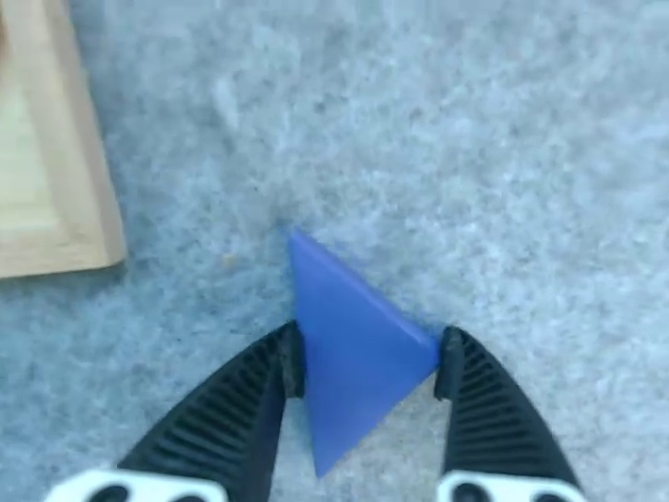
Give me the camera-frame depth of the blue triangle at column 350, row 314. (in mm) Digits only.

109

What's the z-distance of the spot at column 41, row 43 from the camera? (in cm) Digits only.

9.9

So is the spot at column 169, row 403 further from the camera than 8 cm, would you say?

yes

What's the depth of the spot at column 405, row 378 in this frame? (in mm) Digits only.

111

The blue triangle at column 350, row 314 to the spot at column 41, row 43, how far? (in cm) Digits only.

8.8

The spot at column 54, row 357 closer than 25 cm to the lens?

yes

